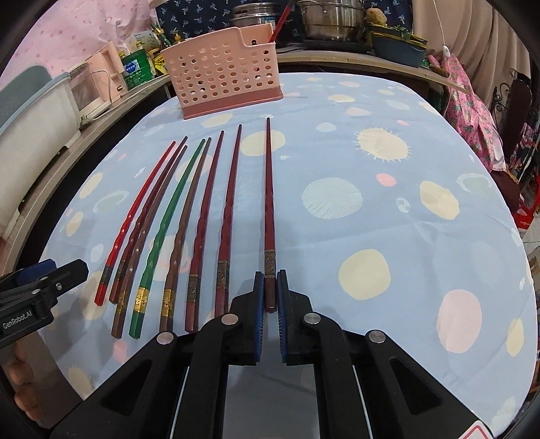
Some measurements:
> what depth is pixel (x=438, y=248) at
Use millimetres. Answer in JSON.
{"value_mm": 119}
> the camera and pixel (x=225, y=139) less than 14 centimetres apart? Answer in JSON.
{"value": false}
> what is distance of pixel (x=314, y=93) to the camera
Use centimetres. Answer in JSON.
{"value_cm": 31}
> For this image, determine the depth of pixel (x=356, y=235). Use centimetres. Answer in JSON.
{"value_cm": 14}
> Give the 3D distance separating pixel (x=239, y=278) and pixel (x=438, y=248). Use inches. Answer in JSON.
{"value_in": 6}
